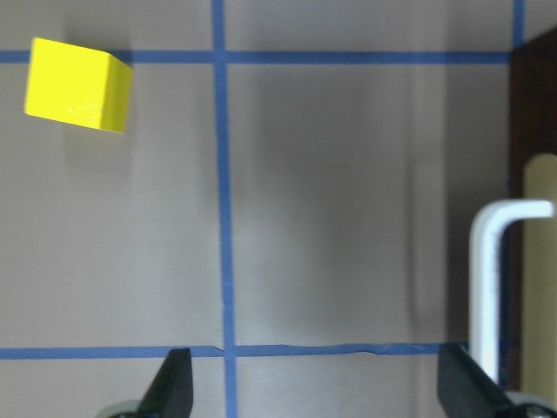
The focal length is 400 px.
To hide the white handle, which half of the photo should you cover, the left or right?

right

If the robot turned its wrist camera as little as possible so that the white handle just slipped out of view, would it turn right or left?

left

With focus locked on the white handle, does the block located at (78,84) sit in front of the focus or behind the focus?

behind the focus

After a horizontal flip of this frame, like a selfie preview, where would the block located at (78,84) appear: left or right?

right

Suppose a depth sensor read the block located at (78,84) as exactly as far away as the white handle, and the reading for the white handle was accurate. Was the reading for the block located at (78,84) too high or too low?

too low

